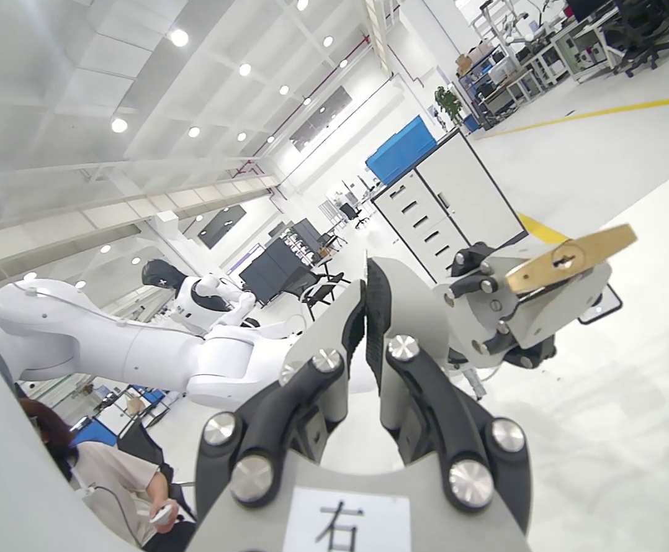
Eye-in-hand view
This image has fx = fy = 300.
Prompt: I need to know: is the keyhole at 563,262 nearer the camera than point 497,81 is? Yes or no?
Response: yes

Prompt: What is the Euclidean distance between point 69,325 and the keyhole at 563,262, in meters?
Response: Approximately 0.57 m.

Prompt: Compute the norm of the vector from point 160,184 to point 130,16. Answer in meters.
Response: Roughly 3.43 m in a straight line.

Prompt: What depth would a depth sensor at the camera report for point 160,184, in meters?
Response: Around 5.99 m.

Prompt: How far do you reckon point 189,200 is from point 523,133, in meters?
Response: Roughly 6.34 m in a straight line.

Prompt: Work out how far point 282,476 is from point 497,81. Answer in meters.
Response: About 7.04 m.

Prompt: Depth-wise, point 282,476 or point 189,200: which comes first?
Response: The closer one is point 282,476.

